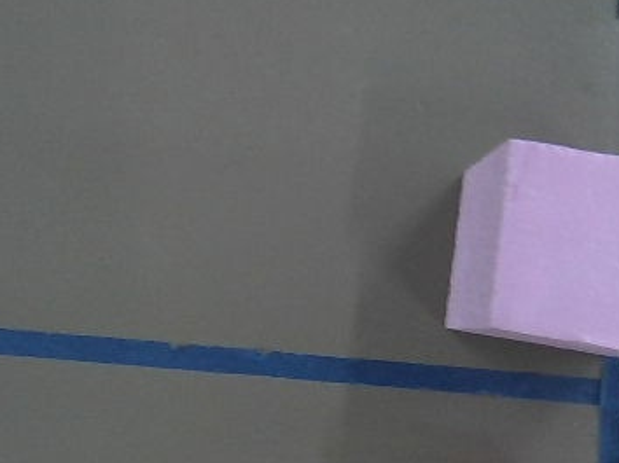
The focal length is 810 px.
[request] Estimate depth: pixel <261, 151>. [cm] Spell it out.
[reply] thirty-one centimetres
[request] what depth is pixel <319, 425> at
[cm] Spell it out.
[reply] thirty centimetres
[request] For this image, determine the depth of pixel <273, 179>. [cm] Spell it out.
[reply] thirty-one centimetres
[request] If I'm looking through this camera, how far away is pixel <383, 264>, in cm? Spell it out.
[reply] thirty-one centimetres
